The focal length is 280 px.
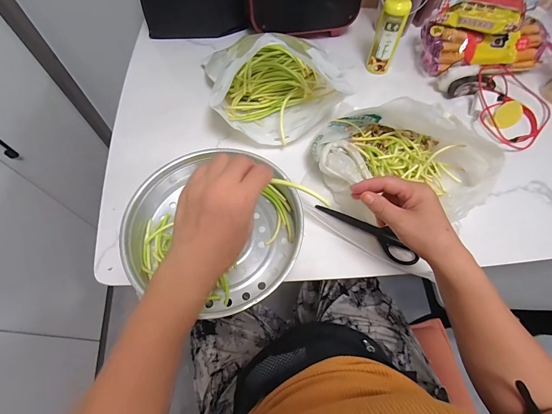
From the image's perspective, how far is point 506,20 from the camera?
0.556 m

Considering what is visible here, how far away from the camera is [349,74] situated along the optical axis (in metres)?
0.679

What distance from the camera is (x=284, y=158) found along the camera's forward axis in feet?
1.784

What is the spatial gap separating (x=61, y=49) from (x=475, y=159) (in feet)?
3.963

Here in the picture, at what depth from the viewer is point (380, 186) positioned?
33.4 centimetres

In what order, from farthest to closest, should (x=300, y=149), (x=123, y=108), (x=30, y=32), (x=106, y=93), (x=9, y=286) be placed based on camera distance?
(x=106, y=93) > (x=30, y=32) > (x=9, y=286) > (x=123, y=108) > (x=300, y=149)

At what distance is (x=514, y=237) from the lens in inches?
19.76

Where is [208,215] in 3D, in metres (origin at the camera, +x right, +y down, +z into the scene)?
(-0.058, 0.007, 0.245)

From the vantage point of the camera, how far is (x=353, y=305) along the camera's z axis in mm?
577

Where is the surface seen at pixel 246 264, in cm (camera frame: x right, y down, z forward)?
(-4.6, 9.1, 44.4)

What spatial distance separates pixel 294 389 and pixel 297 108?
48.6 cm

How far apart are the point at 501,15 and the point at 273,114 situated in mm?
497

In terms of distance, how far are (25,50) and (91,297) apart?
757mm

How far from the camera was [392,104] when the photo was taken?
497mm

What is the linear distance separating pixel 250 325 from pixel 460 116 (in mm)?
627

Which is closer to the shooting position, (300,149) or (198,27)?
(300,149)

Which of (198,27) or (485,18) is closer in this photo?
(485,18)

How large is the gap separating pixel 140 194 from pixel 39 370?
0.680 m

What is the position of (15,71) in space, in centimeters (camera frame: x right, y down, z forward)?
(-70.6, -36.7, 76.9)

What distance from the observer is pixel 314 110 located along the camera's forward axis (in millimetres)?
559

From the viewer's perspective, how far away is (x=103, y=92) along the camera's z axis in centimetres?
106.6

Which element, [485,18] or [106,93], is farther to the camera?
[106,93]

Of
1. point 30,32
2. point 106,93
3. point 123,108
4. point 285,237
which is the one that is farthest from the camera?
point 106,93
